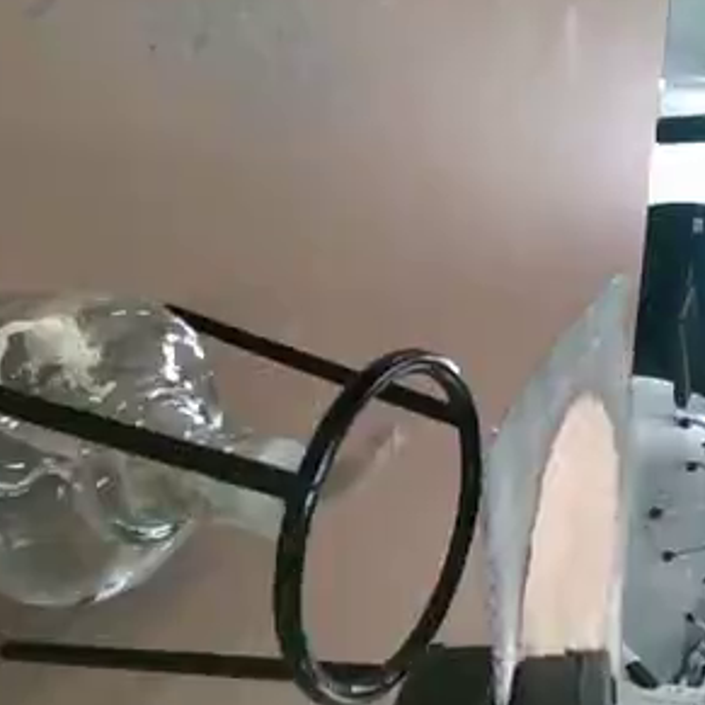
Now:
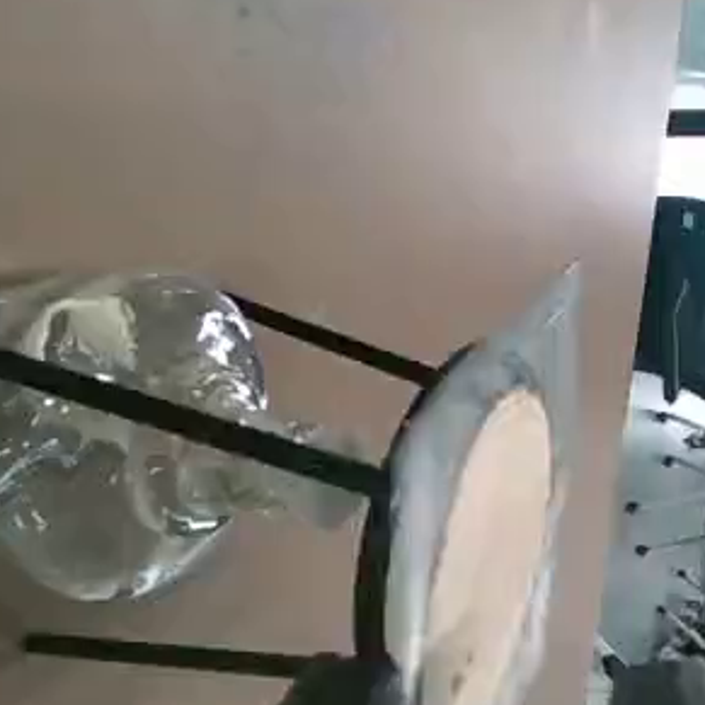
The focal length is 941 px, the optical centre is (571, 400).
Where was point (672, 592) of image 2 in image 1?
[700, 598]
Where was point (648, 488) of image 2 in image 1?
[672, 493]
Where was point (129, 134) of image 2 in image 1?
[89, 163]
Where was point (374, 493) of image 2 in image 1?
[289, 497]
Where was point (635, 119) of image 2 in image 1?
[618, 129]
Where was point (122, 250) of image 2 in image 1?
[86, 274]
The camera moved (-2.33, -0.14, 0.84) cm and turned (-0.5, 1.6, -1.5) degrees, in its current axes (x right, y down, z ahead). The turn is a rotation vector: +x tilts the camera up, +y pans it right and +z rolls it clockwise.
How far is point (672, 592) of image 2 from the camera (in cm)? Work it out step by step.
In image 1: (700, 598)
Lens distortion: small
Without the rotation = (700, 598) rotated by (0.5, -1.6, 1.5) degrees = (668, 592)
Shift in x = 668 - 672 = -4 px, too small to triangulate
Estimated depth ≈ 526.0 cm
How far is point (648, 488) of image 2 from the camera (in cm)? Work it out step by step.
In image 1: (672, 493)
Lens distortion: small
Without the rotation = (672, 493) rotated by (0.5, -1.6, 1.5) degrees = (643, 487)
Shift in x = 643 - 648 = -5 px, too small to triangulate
Estimated depth ≈ 419.3 cm
